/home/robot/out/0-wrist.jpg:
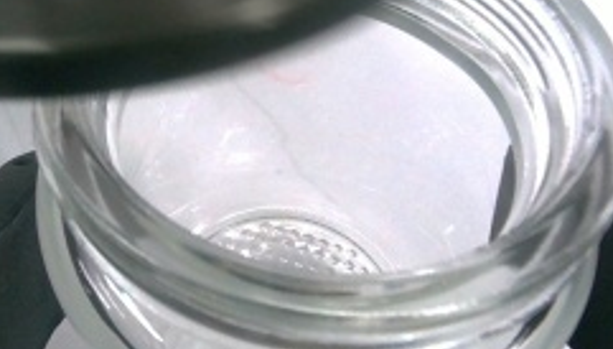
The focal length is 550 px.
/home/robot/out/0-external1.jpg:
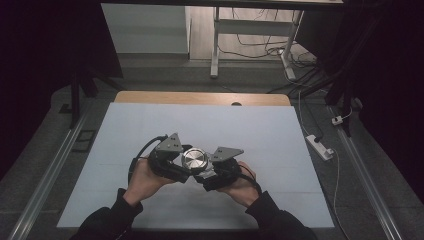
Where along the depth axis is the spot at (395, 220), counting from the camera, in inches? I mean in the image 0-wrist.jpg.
7.9 inches
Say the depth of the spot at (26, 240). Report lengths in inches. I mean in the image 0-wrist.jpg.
2.8 inches
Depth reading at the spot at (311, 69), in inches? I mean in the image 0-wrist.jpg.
9.1 inches
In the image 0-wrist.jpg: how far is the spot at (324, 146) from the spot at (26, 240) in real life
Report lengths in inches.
5.8 inches
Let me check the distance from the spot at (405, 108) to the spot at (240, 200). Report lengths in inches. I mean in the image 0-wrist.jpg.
3.2 inches
